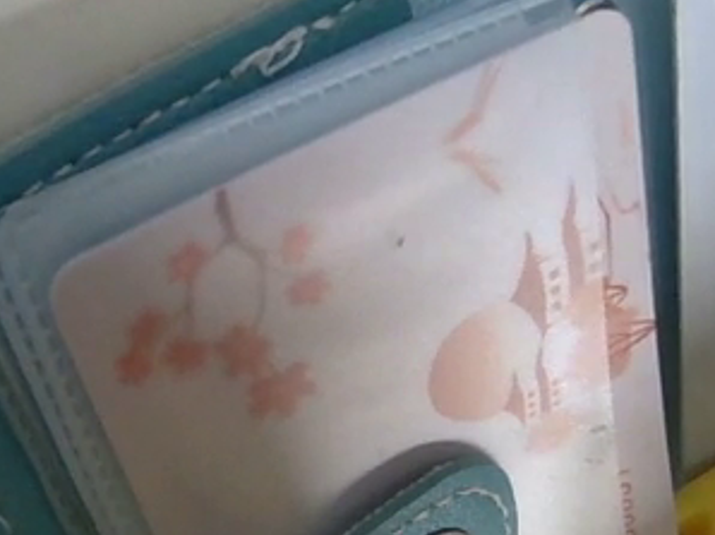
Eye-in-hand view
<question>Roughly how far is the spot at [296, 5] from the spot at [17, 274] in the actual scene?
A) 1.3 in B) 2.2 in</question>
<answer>A</answer>
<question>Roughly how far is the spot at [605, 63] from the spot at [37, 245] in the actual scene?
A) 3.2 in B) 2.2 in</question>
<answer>B</answer>
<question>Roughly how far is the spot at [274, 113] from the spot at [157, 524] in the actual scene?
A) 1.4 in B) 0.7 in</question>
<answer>A</answer>
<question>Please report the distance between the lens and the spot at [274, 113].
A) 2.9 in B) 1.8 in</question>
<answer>A</answer>
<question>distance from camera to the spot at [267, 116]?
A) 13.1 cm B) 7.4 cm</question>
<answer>B</answer>
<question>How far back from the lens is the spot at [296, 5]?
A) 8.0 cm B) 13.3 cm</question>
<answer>A</answer>
